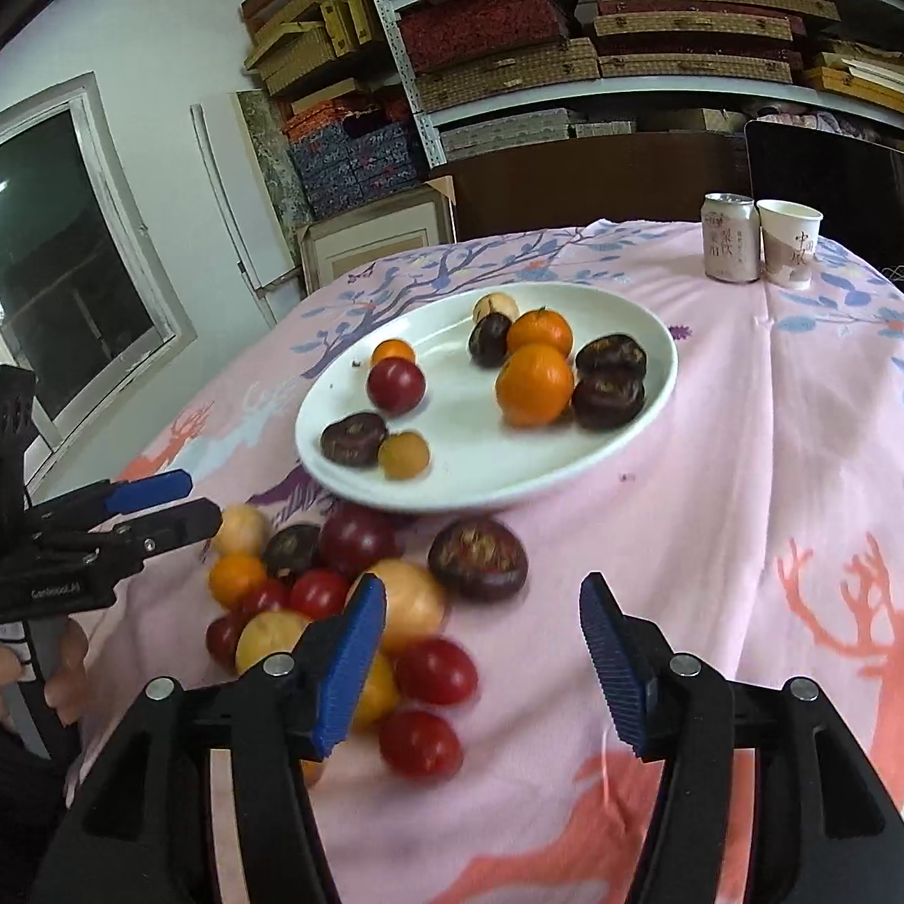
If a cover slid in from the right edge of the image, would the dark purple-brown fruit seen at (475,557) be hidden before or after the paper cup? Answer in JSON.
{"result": "after"}
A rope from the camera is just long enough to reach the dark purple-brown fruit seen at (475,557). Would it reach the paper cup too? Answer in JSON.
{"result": "no"}
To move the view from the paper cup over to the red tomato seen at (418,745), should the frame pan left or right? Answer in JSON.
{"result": "left"}
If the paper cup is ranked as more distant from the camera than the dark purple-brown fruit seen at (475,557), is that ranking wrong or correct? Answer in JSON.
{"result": "correct"}
